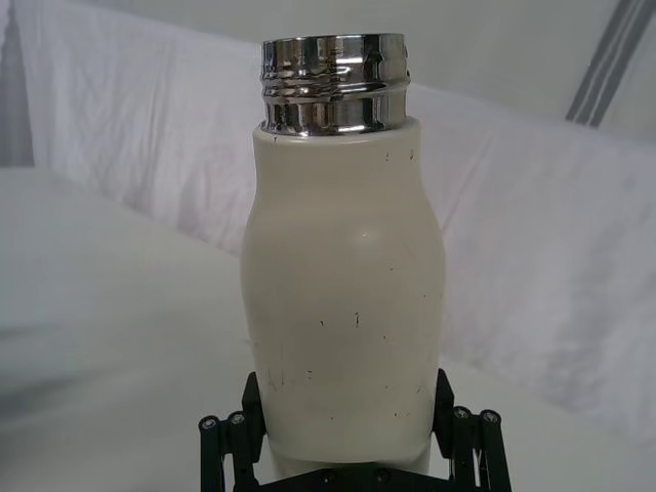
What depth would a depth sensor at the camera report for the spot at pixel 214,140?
67 cm
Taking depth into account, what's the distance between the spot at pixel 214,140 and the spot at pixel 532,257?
52 cm
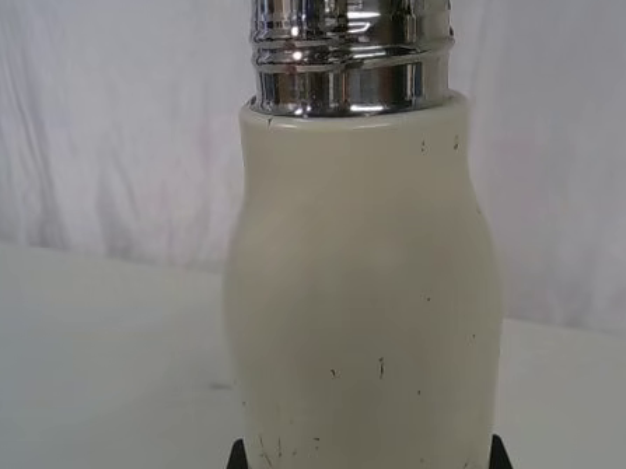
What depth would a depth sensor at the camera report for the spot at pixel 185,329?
48 cm
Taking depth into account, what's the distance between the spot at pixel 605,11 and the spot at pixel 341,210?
40 cm
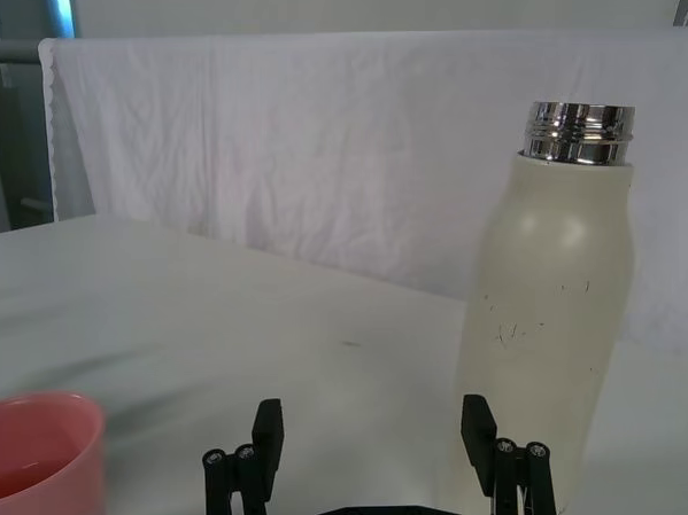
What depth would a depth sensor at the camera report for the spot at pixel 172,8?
104 cm
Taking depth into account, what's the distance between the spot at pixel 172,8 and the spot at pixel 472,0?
69 cm
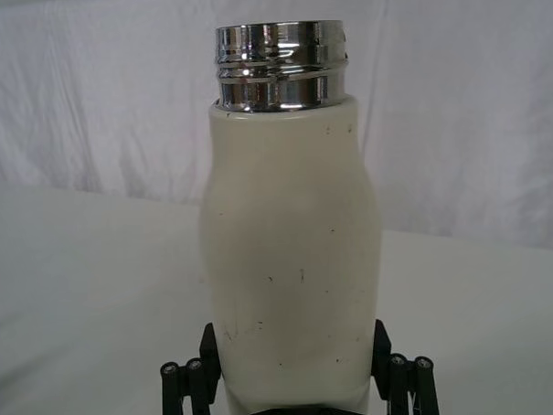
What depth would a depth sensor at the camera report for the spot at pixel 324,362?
14 cm
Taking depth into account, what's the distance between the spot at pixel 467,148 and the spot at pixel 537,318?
22 cm
